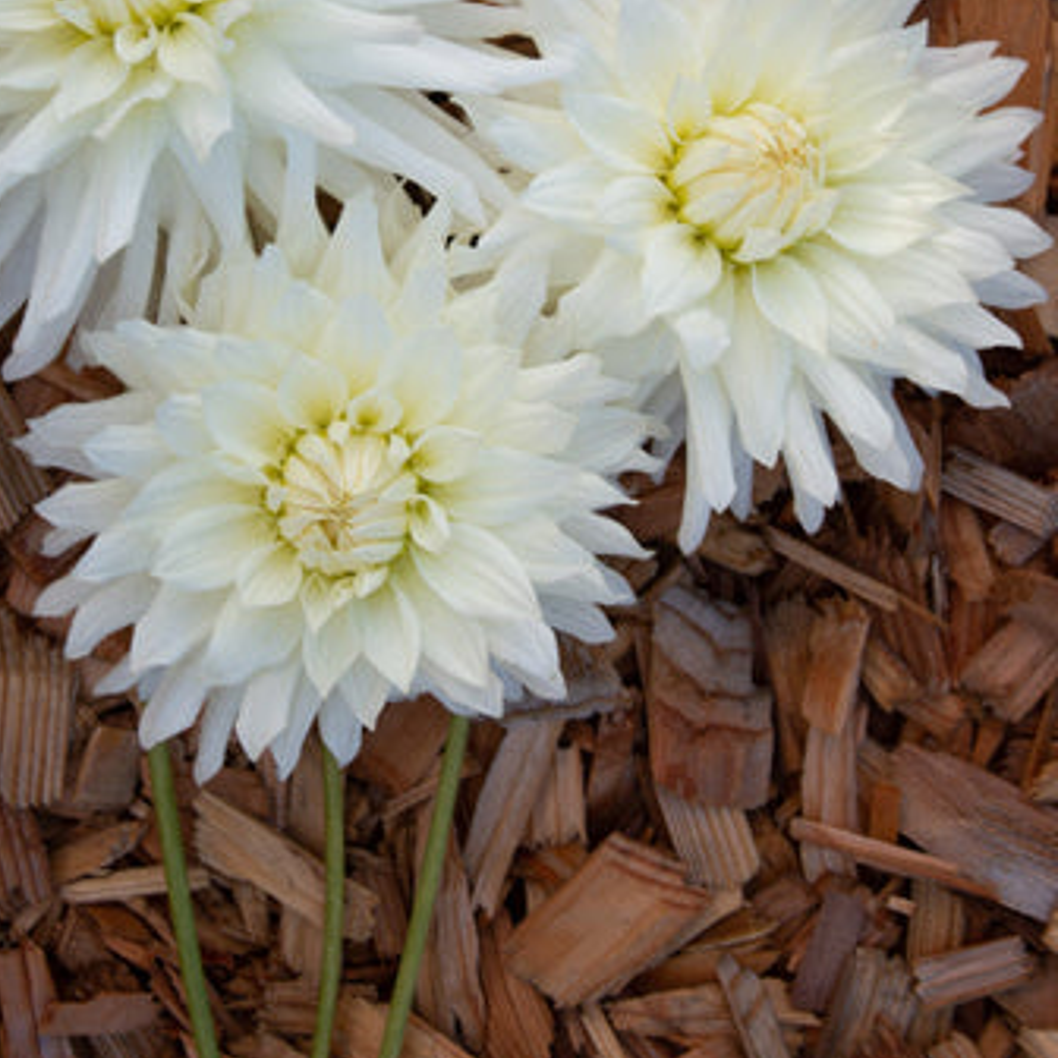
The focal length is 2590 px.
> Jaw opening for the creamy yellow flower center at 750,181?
3.1 centimeters
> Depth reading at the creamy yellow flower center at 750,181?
48.3 centimeters
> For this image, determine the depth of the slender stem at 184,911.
55.5 centimeters
